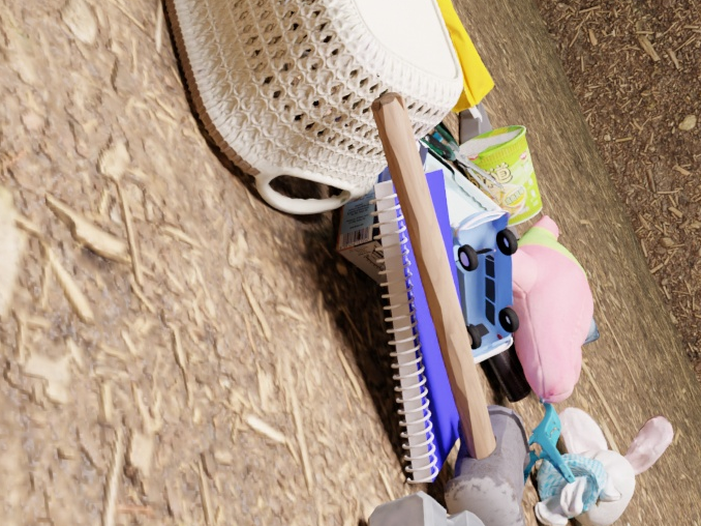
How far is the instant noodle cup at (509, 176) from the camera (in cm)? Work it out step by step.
Edge pixels: (492, 129), (513, 226)
Actual size ≈ 12.7 cm
Apparent size = sqrt((513 - 492)^2 + (226 - 129)^2) = 99 px
Focal length ≈ 950 px
Distance = focal length * actual size / apparent size = 950 * 12.7 / 99 = 121.9 cm
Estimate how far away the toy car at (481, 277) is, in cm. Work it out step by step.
Edge pixels: (480, 212), (502, 352)
Actual size ≈ 12.8 cm
Apparent size = sqrt((502 - 480)^2 + (352 - 212)^2) = 142 px
Distance = focal length * actual size / apparent size = 950 * 12.8 / 142 = 85.6 cm
